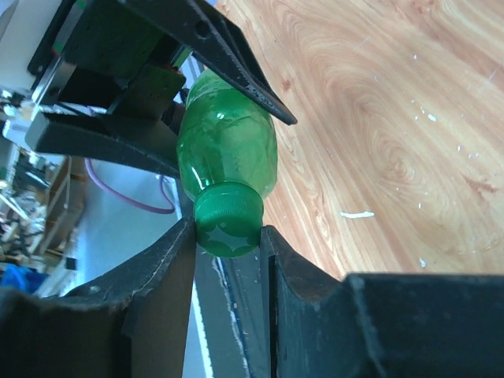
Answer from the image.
Q1. What's the camera's distance to the green cap (millimeters)?
A1. 137

Q2. How wide does the green cap measure (millimeters)?
A2. 28

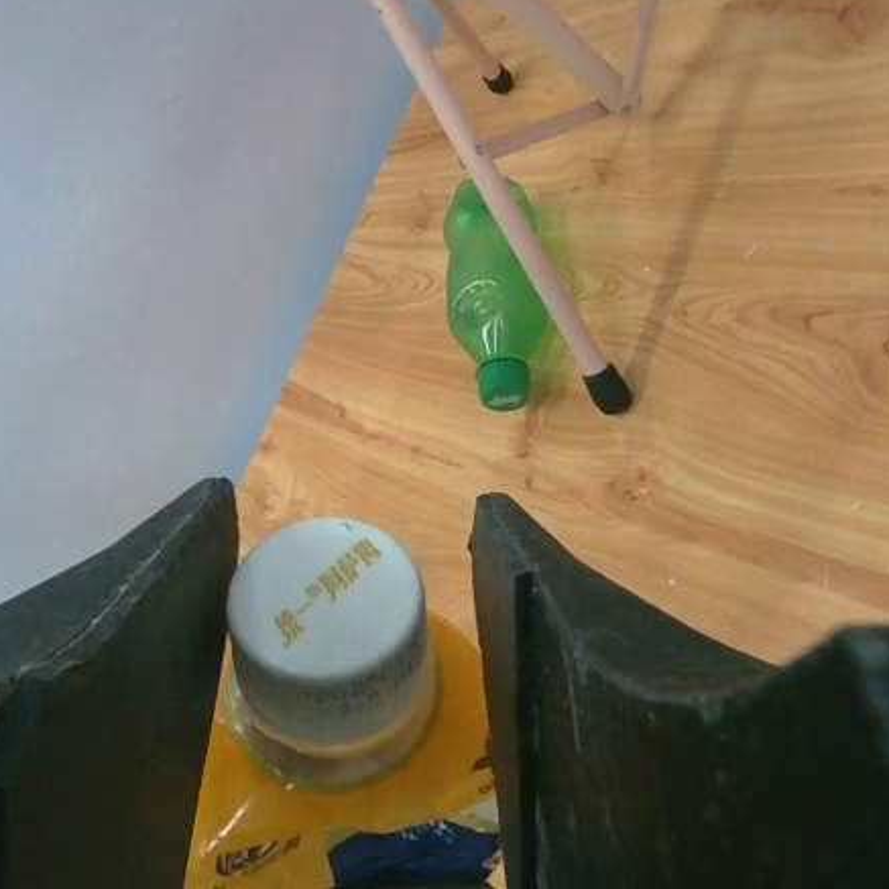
Q3. What's the camera's distance to the white cap (millimeters)?
A3. 124

Q4. How wide does the white cap measure (millimeters)?
A4. 28

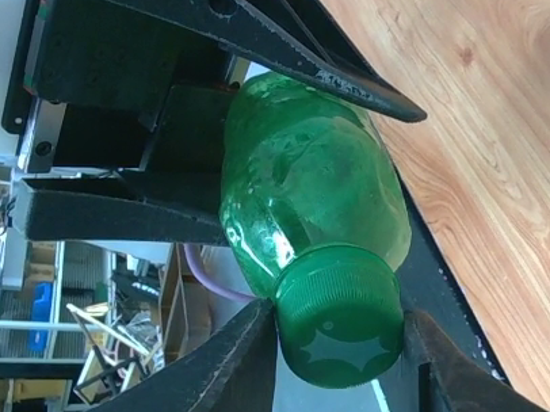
Q5. What's the camera's distance to the green cap (millimeters)?
A5. 129

